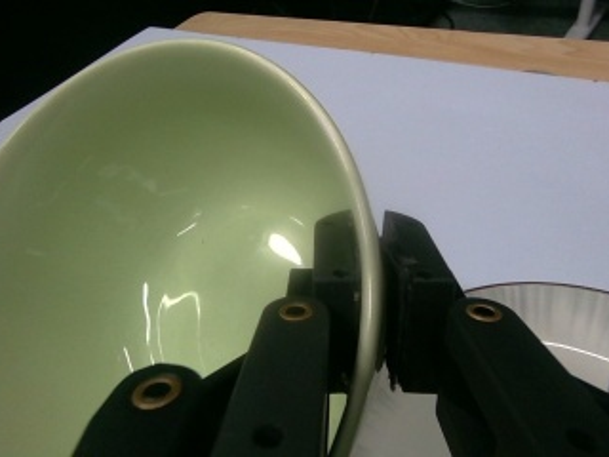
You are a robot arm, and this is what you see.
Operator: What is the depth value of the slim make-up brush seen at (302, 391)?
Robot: This photo doesn't show any slim make-up brush.
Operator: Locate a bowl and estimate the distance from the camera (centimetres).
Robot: (139, 258), 17.9 cm
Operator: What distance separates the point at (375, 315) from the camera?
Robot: About 7.7 cm.
